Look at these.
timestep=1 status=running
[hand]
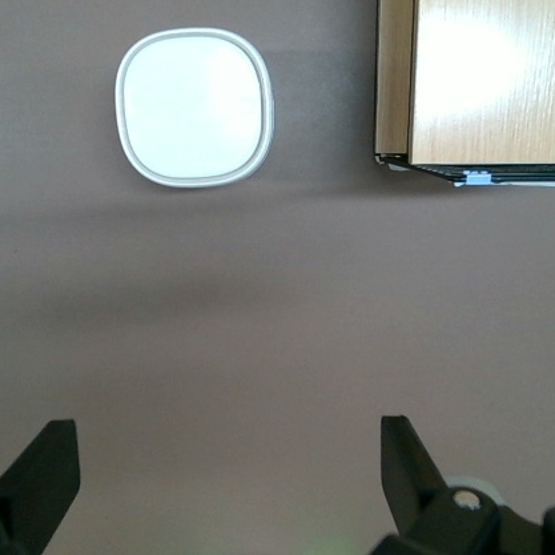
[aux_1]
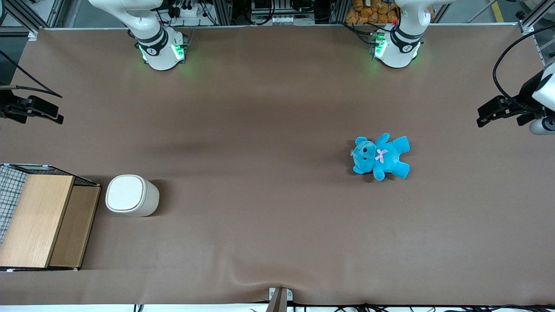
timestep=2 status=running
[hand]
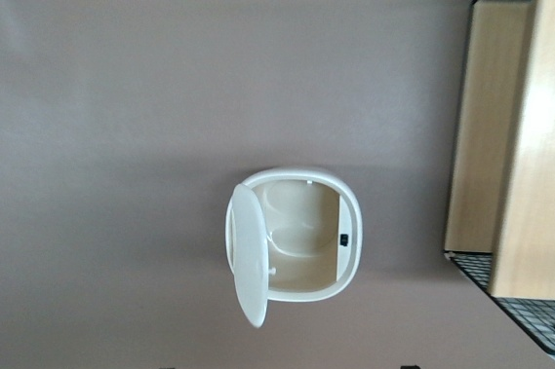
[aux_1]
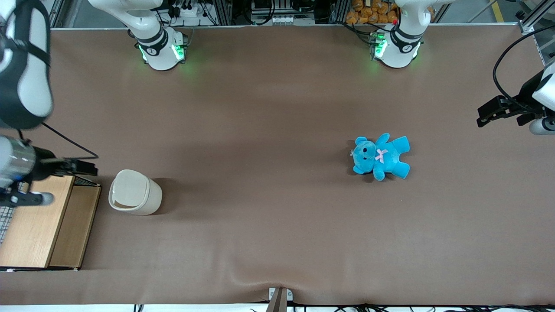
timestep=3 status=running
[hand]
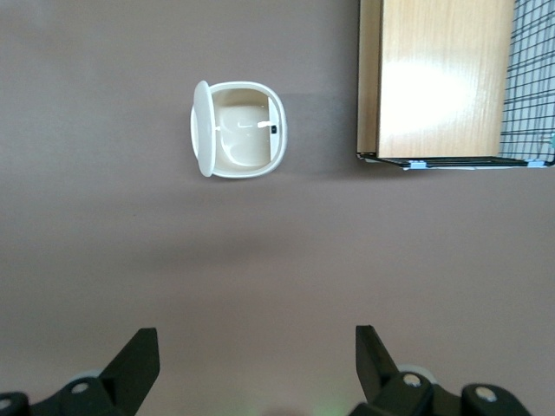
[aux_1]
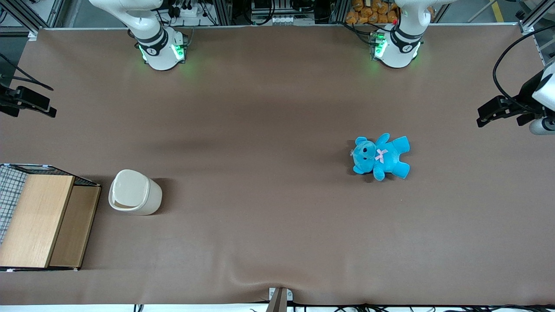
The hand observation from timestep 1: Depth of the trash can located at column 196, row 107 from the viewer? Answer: 16.9 inches
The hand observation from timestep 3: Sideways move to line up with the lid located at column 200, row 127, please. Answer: left by 4.1 inches
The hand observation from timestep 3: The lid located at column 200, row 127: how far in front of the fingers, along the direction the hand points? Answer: 12.8 inches
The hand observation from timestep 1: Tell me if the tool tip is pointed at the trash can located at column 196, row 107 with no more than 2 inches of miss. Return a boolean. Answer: false
